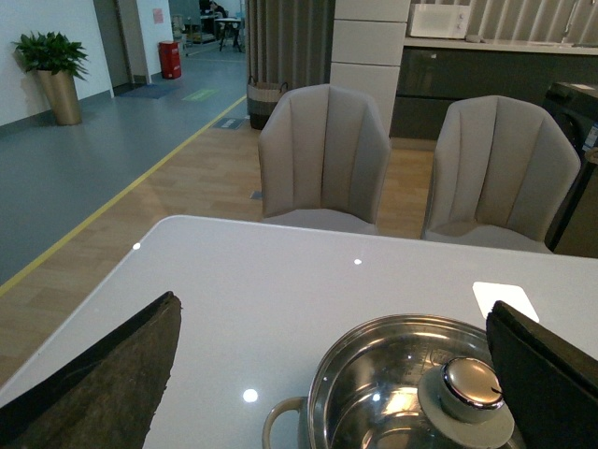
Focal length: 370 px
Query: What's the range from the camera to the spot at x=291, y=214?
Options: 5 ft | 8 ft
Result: 5 ft
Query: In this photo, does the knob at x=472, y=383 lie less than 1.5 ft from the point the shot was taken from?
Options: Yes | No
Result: Yes
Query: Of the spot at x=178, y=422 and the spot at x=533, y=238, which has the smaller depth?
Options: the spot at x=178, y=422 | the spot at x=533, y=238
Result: the spot at x=178, y=422
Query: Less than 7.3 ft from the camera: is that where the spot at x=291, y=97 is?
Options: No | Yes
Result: Yes
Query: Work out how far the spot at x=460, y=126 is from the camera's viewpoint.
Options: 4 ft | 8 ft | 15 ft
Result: 4 ft
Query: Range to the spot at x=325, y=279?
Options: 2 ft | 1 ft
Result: 2 ft
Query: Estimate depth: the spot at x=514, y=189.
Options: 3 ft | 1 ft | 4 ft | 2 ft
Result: 4 ft
